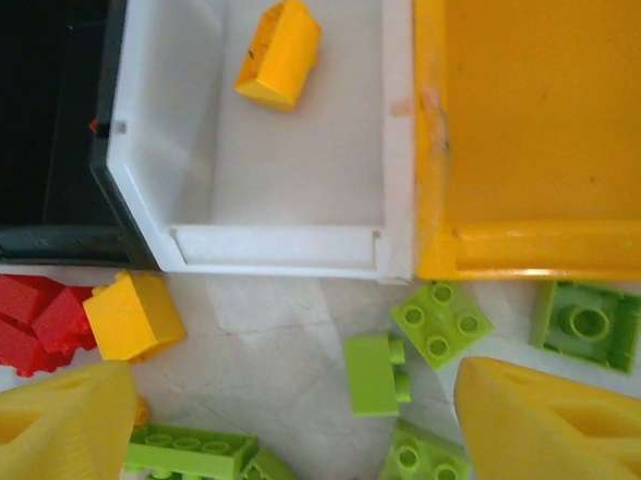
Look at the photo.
> If I add a logo on one half, which half makes it overlap the green brick at column 440, row 319, left or right?
right
> Is it true that the green brick at column 440, row 319 is anywhere but the left half of the image?
yes
> Which way should the yellow brick at column 135, row 322 be pushed to move it toward the middle of the photo, left or right?
right
> Swiping the yellow brick at column 135, row 322 toward the gripper: left or right, from the camera's view?
right
